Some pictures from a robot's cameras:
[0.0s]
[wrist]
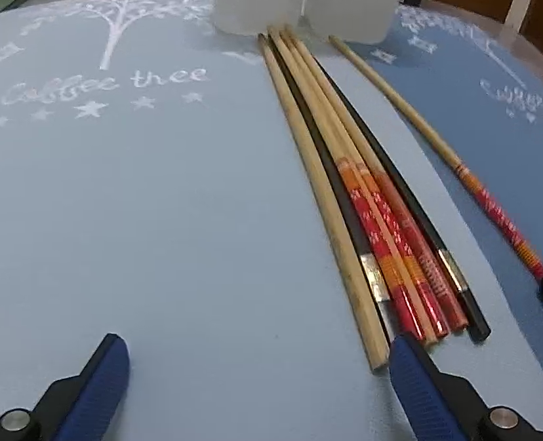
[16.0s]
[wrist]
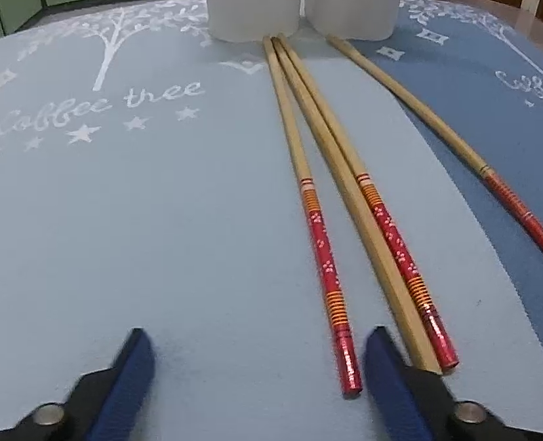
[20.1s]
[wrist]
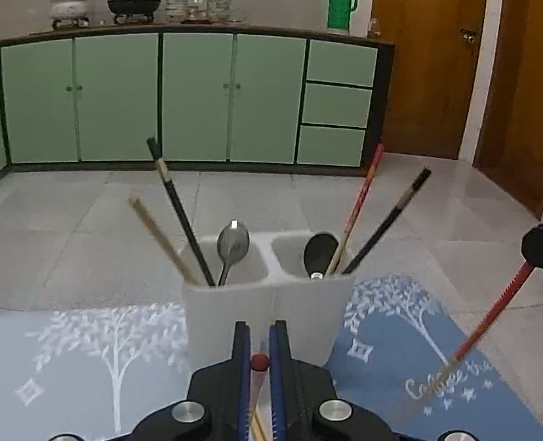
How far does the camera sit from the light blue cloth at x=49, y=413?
29.1 cm

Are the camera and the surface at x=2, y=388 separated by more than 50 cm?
No

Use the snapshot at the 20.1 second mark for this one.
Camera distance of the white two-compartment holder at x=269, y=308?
32.1 cm

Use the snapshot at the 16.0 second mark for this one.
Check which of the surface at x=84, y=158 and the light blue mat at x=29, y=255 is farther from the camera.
The surface at x=84, y=158

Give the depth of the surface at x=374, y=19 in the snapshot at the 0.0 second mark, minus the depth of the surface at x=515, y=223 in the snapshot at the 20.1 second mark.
-167.0 cm

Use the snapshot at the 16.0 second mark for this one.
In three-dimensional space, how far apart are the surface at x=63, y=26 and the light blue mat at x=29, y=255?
26.4 cm

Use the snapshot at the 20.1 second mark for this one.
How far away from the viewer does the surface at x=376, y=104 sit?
204.6 cm

